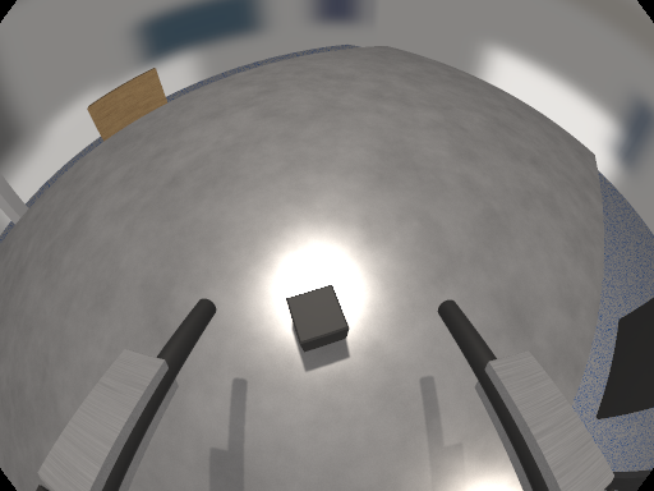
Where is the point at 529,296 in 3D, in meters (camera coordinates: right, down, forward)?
(0.181, 0.045, 0.165)

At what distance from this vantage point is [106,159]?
313 mm

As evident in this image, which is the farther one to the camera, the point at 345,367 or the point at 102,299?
the point at 102,299

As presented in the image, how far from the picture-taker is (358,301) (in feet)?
0.560

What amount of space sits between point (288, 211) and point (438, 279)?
141 mm

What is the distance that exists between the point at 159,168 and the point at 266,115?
0.176 metres

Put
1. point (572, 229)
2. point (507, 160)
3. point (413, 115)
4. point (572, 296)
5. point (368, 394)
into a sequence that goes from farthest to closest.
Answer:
point (413, 115), point (507, 160), point (572, 229), point (572, 296), point (368, 394)

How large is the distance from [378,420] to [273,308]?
4.09 inches

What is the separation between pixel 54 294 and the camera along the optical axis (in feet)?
0.529

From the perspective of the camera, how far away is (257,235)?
0.204m

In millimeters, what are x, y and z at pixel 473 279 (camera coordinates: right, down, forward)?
(121, 28, 177)

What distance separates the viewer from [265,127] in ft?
1.016

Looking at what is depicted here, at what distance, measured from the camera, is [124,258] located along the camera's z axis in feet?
0.626

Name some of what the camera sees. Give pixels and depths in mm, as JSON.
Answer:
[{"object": "block", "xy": [317, 317], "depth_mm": 135}]

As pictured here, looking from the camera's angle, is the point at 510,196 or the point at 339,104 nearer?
the point at 510,196

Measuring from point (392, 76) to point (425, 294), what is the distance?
0.515m

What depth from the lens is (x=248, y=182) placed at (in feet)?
0.797

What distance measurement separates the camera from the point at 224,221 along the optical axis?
0.700ft
